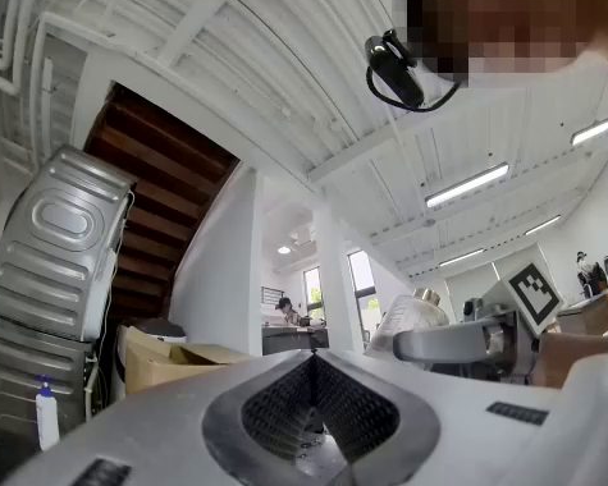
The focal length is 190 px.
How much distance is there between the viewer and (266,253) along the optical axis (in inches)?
168.80

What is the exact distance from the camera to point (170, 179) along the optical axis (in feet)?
5.156

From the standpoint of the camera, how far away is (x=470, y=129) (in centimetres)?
159.6

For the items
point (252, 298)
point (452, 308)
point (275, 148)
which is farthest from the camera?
point (452, 308)

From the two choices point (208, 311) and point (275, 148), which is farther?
point (275, 148)

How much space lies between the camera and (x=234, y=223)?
1.653 meters

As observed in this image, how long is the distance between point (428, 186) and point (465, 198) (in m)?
0.961

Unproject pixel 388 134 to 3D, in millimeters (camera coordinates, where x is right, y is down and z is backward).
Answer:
(798, -1045, -1625)

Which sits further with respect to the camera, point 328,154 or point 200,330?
point 328,154

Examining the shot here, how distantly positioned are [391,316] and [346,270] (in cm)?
175.7

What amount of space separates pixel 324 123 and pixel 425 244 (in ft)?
12.404

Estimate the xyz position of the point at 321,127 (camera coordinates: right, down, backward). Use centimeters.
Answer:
(16.5, -111.7, -170.0)

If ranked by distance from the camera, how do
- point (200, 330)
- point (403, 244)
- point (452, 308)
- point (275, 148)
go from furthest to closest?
point (452, 308), point (403, 244), point (275, 148), point (200, 330)

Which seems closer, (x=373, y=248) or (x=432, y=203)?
(x=432, y=203)

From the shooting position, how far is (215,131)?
1374 millimetres

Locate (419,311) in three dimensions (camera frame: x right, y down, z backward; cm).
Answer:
(11.3, 6.7, -16.5)

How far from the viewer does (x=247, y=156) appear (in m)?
1.627

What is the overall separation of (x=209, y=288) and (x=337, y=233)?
140.2 centimetres

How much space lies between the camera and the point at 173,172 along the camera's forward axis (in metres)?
1.529

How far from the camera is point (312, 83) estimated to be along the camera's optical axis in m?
1.319

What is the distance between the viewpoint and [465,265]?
15.132 feet

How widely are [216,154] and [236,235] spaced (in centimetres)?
86.3

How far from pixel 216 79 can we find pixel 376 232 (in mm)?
3204
